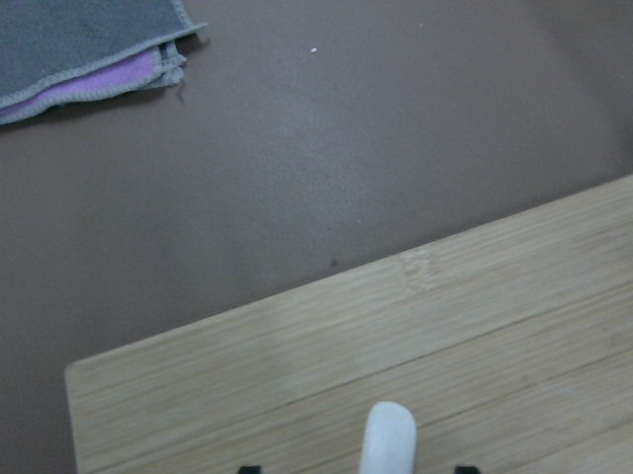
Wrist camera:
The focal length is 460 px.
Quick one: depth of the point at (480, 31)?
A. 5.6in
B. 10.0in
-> B.
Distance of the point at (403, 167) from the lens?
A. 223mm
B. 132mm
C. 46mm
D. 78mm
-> A.
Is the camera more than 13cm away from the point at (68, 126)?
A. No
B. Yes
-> B.
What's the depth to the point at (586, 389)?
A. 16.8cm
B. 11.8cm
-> A.
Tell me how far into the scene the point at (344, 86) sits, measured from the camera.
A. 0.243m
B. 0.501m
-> A.
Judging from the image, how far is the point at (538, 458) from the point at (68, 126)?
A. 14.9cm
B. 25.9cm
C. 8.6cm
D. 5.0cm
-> B.
